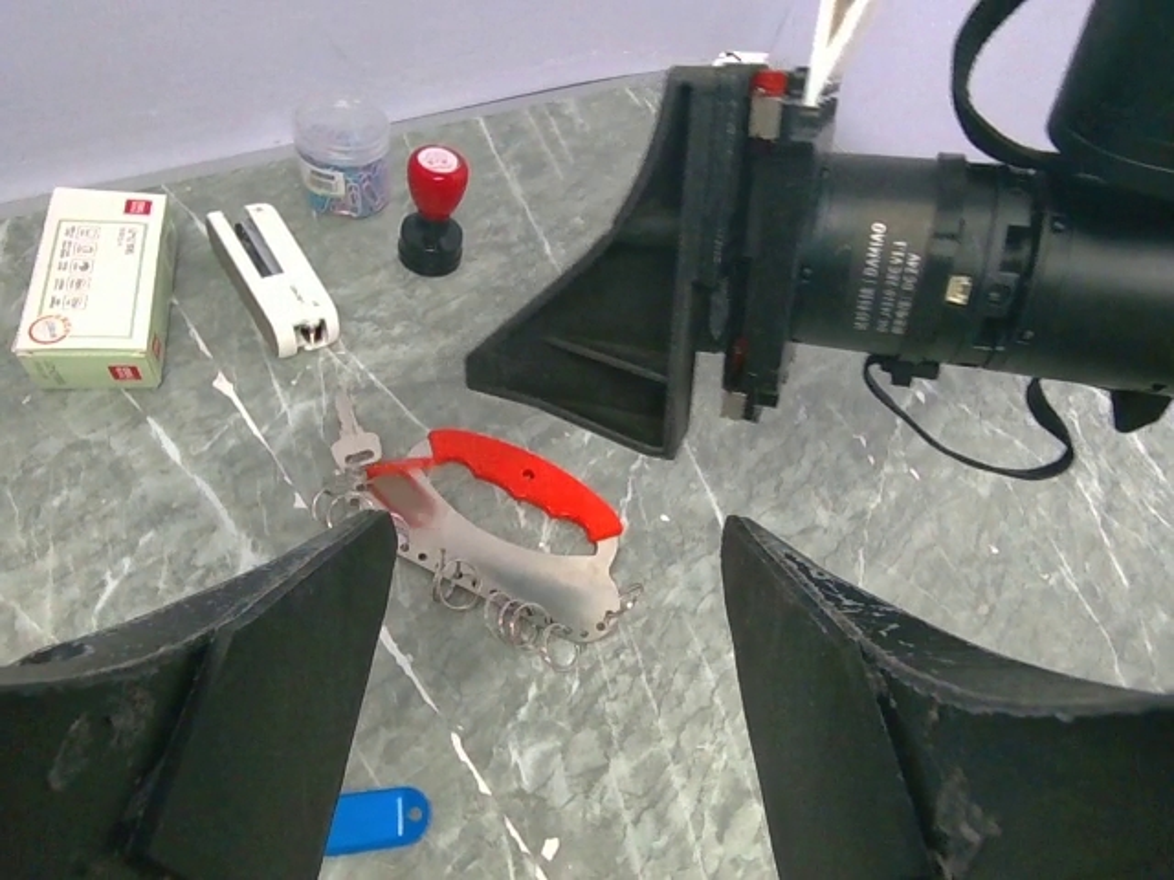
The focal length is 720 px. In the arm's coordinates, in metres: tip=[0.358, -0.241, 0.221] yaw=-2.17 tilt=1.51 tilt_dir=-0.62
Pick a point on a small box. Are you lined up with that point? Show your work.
Small box: pixel (103, 274)
Going straight down, the gripper lands at: (474, 763)
Gap right in the image ≈ -0.216 m
Gap up in the image ≈ 0.208 m
Image right, in the arm's axes = (cos(yaw), sin(yaw)) = (cos(-2.17), sin(-2.17)) = (-0.564, -0.826)
Image up, in the arm's axes = (-sin(yaw), cos(yaw)) = (0.826, -0.564)
Move = gap right × image right + gap up × image up = -0.216 × (-0.564, -0.826) + 0.208 × (0.826, -0.564) = (0.294, 0.061) m
Goal = tip + move = (0.358, -0.241) + (0.294, 0.061) = (0.652, -0.180) m
Distance to move = √(0.294² + 0.061²) = 0.300 m
Lined up (within 0.02 m)? 0.300 ≥ 0.02, so no
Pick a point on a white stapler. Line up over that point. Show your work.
White stapler: pixel (287, 301)
Going straight down, the gripper lands at: (474, 763)
Gap right in the image ≈ -0.130 m
Gap up in the image ≈ 0.222 m
Image right, in the arm's axes = (cos(yaw), sin(yaw)) = (cos(-2.17), sin(-2.17)) = (-0.564, -0.826)
Image up, in the arm's axes = (-sin(yaw), cos(yaw)) = (0.826, -0.564)
Move = gap right × image right + gap up × image up = -0.130 × (-0.564, -0.826) + 0.222 × (0.826, -0.564) = (0.257, -0.018) m
Goal = tip + move = (0.358, -0.241) + (0.257, -0.018) = (0.615, -0.259) m
Distance to move = √(0.257² + (-0.018)²) = 0.258 m
Already lined up (within 0.02 m)? 0.258 ≥ 0.02, so no
